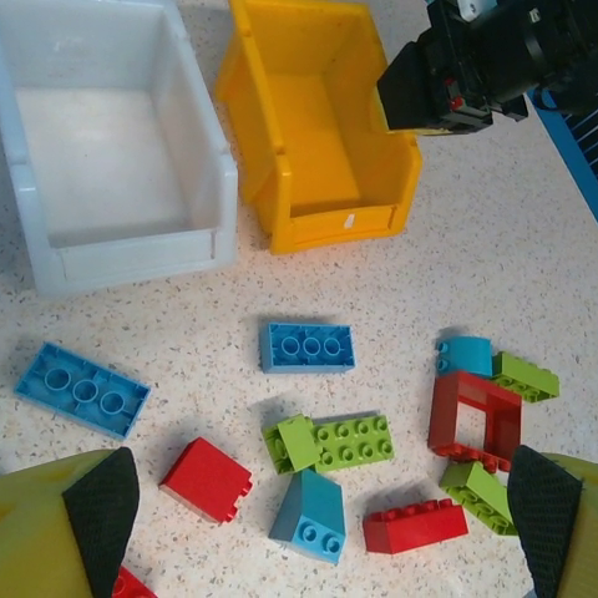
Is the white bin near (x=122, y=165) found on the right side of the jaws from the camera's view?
no
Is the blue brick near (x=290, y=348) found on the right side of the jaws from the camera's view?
no
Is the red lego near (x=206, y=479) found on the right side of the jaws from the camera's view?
no
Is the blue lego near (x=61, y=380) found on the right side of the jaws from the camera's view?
no
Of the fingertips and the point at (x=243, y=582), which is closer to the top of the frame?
The fingertips are nearer the top of the frame than the point at (x=243, y=582).
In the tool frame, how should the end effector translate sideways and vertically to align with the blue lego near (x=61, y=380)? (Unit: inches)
To line the gripper up with the blue lego near (x=61, y=380) in its own frame, it should move 5.8 in left and 3.6 in down.
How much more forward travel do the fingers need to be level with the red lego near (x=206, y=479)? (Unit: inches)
Roughly 5.0 in ahead of the tips.
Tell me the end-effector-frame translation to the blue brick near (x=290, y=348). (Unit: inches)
It's 0.9 in left, 4.4 in down and 8.6 in forward in the gripper's frame.
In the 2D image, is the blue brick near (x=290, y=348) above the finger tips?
Yes.
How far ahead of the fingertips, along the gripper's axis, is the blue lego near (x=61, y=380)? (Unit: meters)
About 0.149 m.
